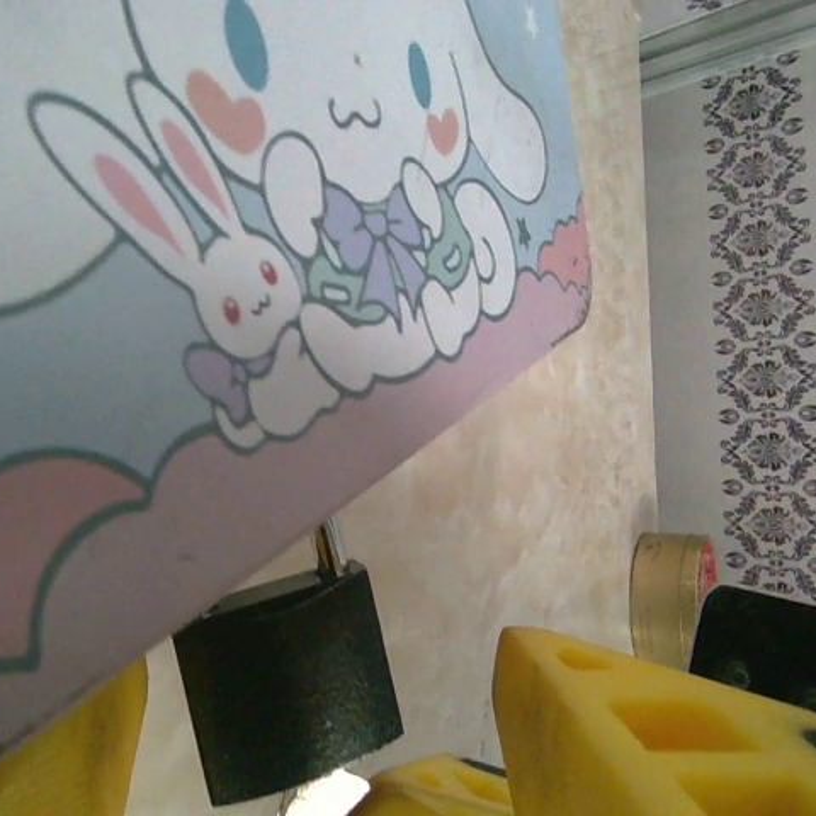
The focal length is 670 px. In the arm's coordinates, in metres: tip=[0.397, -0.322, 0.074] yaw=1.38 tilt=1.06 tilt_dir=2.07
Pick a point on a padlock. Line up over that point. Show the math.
Padlock: pixel (283, 663)
Where the gripper would land: (320, 657)
Error right in the image: about -0.005 m
Error up in the image: about -0.001 m
Image right, in the arm's axes = (cos(yaw), sin(yaw)) = (cos(1.38), sin(1.38)) = (0.190, 0.982)
Image up, in the arm's axes = (-sin(yaw), cos(yaw)) = (-0.982, 0.190)
Move = error right * image right + error up * image up = -0.005 * (0.190, 0.982) + (-0.001) * (-0.982, 0.190) = (0.000, -0.005) m
New position = tip + move = (0.397, -0.322) + (0.000, -0.005) = (0.397, -0.327) m
Length of the move = sqrt(0.000^2 + (-0.005)^2) = 0.005 m
Lined up before moving (within 0.02 m)? 0.005 < 0.02, so yes
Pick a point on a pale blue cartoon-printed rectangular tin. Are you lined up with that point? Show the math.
Pale blue cartoon-printed rectangular tin: pixel (147, 272)
Where the gripper would land: (320, 657)
Error right in the image: about -0.047 m
Error up in the image: about 0.039 m
Image right, in the arm's axes = (cos(yaw), sin(yaw)) = (cos(1.38), sin(1.38)) = (0.190, 0.982)
Image up, in the arm's axes = (-sin(yaw), cos(yaw)) = (-0.982, 0.190)
Move = error right * image right + error up * image up = -0.047 * (0.190, 0.982) + 0.039 * (-0.982, 0.190) = (-0.047, -0.039) m
New position = tip + move = (0.397, -0.322) + (-0.047, -0.039) = (0.350, -0.361) m
Length of the move = sqrt((-0.047)^2 + (-0.039)^2) = 0.061 m
Lined up (within 0.02 m)? 0.061 >= 0.02, so no
